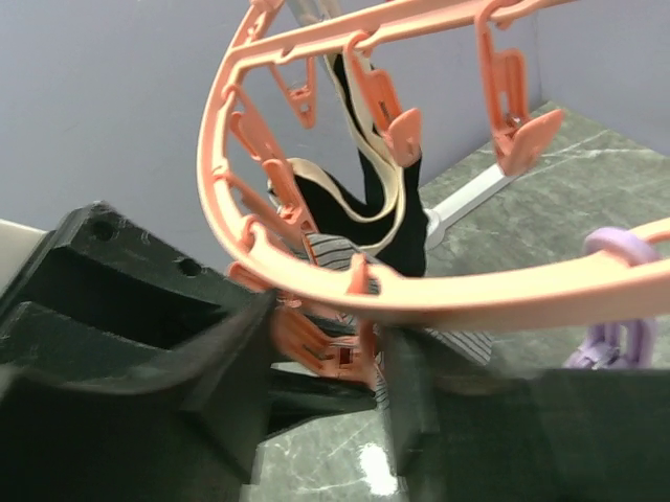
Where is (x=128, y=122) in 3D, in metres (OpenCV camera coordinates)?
(-0.251, -0.147, 0.477)

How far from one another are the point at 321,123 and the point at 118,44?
0.251 metres

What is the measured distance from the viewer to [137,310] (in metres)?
0.143

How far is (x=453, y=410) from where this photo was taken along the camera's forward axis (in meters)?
0.045

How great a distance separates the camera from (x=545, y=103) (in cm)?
64.7

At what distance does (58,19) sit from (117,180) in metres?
0.179

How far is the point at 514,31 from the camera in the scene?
58.4cm

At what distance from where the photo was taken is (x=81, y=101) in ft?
1.468

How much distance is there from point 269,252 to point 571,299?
93 millimetres

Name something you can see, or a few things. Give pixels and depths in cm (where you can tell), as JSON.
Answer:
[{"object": "purple clip", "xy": [640, 343]}, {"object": "orange clip", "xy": [304, 341], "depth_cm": 14.7}, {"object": "hanger", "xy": [492, 298]}]

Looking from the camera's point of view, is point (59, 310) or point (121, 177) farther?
point (121, 177)

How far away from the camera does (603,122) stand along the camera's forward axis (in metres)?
0.568

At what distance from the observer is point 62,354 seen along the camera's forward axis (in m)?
0.125

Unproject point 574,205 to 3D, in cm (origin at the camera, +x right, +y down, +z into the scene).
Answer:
(29.2, -5.5, 51.7)

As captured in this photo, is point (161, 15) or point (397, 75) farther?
point (397, 75)

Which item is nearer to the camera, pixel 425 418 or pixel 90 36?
pixel 425 418

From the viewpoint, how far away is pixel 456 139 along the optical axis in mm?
654

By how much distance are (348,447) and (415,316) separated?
16.39 inches
